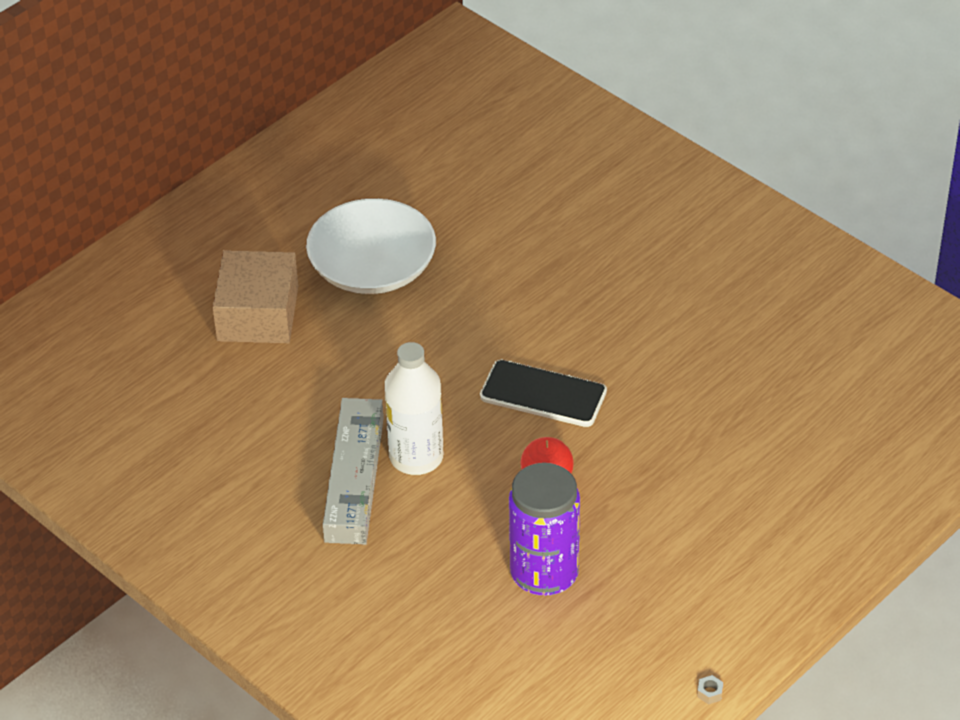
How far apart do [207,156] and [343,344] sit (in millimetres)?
382

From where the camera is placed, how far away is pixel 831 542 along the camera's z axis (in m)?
2.938

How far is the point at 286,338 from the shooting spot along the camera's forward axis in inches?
124.60

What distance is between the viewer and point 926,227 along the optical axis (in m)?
4.275

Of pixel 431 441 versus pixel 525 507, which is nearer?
pixel 525 507

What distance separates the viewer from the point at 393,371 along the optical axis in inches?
115.77

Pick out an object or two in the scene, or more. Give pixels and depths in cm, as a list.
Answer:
- phone [543, 393]: 309.5 cm
- bowl [371, 245]: 328.3 cm

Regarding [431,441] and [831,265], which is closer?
[431,441]

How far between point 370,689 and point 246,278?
0.607m

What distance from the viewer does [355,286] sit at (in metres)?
3.180

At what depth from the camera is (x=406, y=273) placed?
10.641 feet

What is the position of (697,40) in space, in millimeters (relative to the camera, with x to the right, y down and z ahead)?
(391, -575, 4621)

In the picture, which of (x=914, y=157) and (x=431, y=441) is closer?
(x=431, y=441)

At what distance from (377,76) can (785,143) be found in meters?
1.125

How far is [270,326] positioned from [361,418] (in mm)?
197

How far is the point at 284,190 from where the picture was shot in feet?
11.037

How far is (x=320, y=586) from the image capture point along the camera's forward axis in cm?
290.7

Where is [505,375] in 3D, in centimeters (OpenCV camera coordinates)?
(3.1, 1.9, 311.6)
